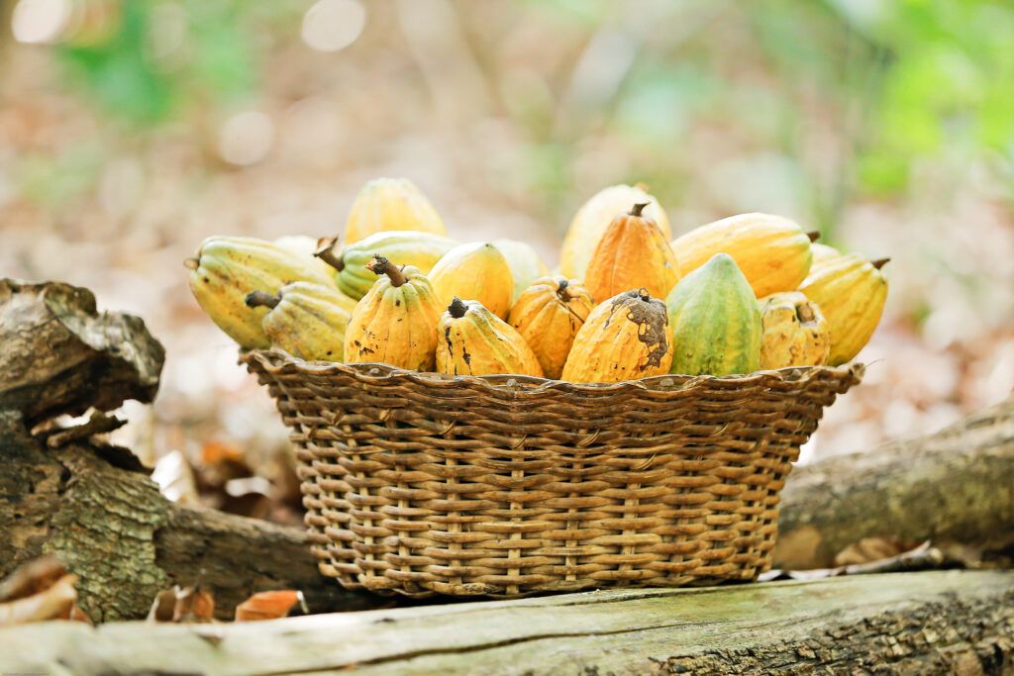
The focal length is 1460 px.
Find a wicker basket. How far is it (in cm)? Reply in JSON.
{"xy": [541, 472], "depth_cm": 121.3}
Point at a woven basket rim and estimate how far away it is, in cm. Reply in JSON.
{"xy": [539, 383], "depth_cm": 116.6}
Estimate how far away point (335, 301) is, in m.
1.30
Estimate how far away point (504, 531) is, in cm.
122.2
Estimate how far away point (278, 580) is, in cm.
137.9
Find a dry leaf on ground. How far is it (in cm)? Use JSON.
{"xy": [270, 605], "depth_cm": 133.2}
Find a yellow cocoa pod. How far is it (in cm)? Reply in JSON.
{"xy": [243, 276], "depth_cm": 131.1}
